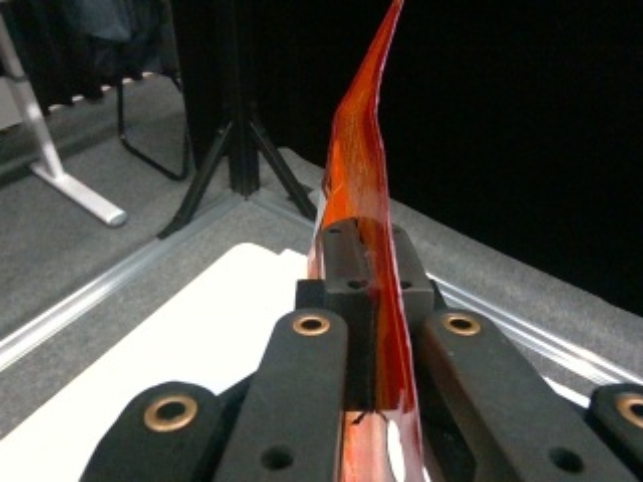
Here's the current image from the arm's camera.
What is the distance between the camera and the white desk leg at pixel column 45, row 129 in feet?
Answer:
4.9 ft.
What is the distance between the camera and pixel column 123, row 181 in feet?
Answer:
5.4 ft.
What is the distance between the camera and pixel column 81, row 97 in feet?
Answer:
6.9 ft.
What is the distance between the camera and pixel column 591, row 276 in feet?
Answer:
4.0 ft.
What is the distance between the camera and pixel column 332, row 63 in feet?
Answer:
4.3 ft.
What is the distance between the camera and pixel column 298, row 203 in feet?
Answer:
5.0 ft.
